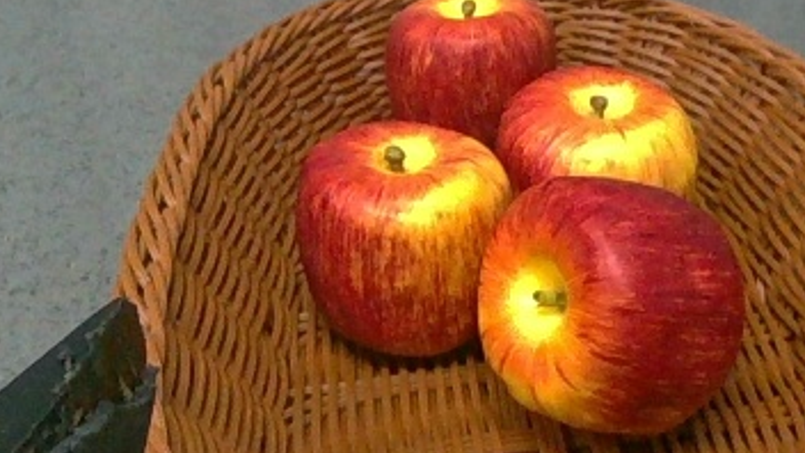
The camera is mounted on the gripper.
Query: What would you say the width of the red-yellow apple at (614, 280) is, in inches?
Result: 2.7 in
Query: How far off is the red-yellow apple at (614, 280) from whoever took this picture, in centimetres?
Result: 22.2 cm
